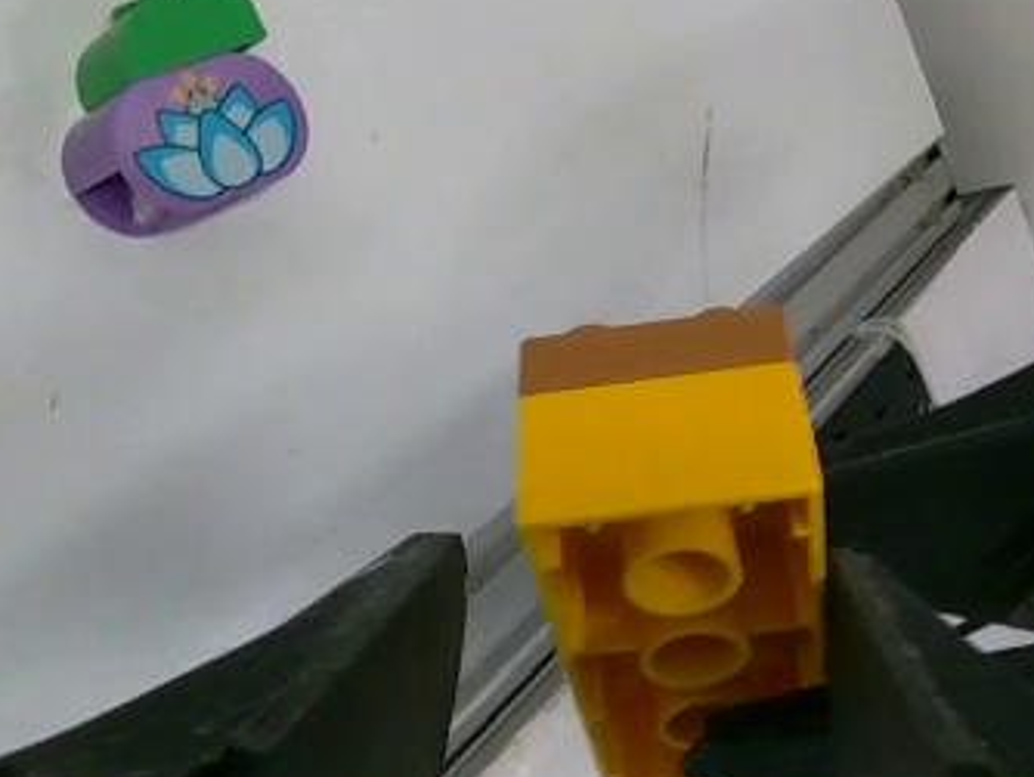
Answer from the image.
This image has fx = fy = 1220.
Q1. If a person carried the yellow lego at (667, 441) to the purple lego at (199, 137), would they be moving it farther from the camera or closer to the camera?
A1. Farther

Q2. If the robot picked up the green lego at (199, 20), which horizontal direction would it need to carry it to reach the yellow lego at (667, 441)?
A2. Right

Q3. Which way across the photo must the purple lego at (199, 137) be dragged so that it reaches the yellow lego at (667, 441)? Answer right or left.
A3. Right

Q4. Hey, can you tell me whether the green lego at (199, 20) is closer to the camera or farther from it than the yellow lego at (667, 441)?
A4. Farther

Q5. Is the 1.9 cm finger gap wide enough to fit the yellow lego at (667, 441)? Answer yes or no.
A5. No

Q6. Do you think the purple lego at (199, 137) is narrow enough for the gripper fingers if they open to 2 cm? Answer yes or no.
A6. No

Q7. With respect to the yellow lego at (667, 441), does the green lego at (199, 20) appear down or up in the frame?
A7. Up

